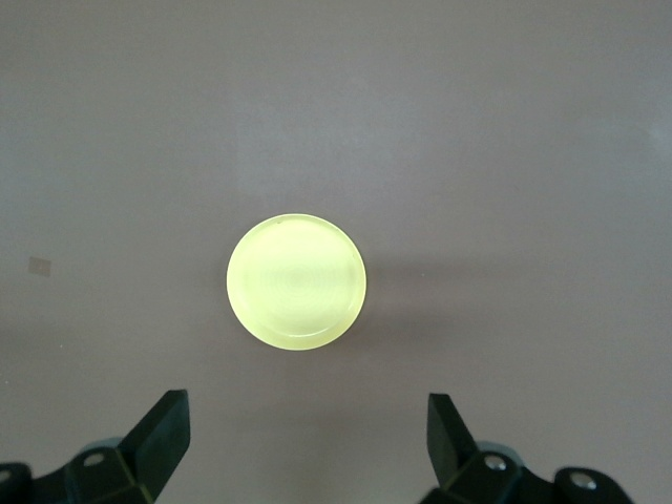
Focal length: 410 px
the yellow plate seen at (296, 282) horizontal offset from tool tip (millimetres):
43 to the left
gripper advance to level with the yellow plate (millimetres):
394
